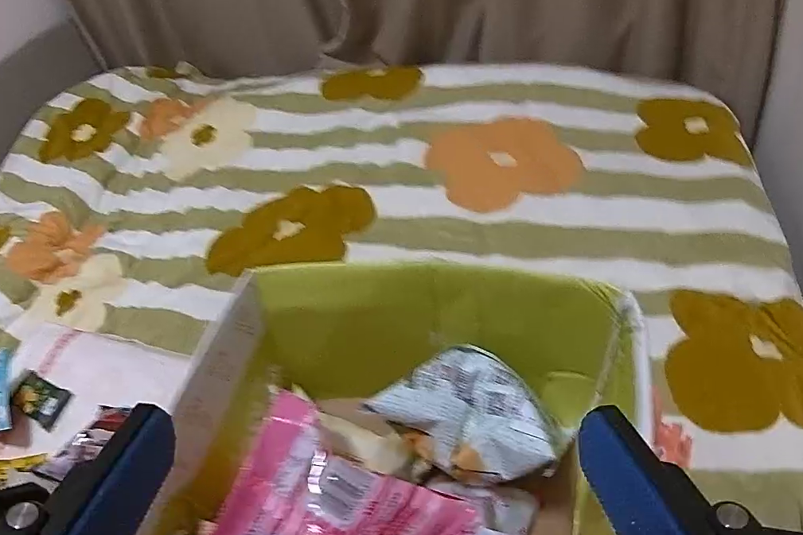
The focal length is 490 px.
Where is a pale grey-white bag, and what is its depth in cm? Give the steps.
Pixel: (476, 406)
Edges: (431, 464), (513, 370)
Apparent span = √((513 - 431)² + (464 - 370)²) = 125 px
Real span ≈ 7.0 cm
Distance from the camera = focal length · real span / apparent span = 490 · 7.0 / 125 = 27.4 cm
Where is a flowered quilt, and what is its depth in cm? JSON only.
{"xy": [532, 207], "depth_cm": 75.2}
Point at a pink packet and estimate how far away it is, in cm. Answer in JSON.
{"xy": [348, 513], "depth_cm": 21.3}
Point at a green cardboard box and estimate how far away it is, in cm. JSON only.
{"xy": [436, 299], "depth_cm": 30.5}
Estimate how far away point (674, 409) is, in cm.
42.6
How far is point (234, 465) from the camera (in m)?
0.300
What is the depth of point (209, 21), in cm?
139.7
